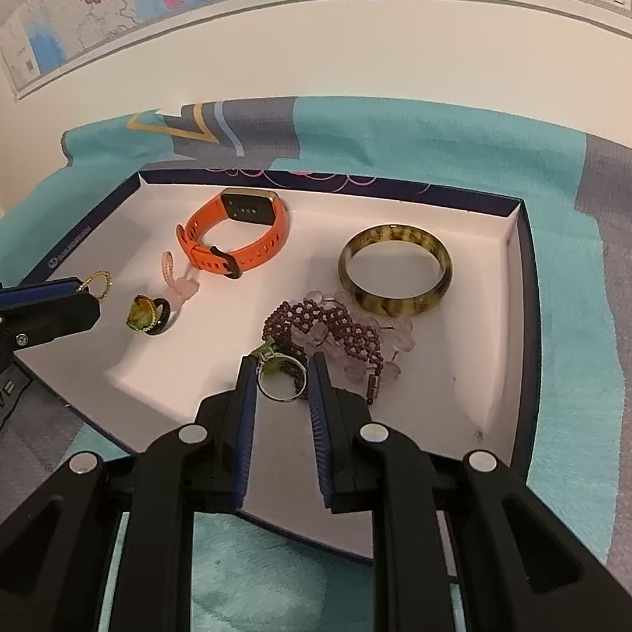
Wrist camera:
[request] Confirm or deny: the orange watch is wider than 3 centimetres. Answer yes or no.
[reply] yes
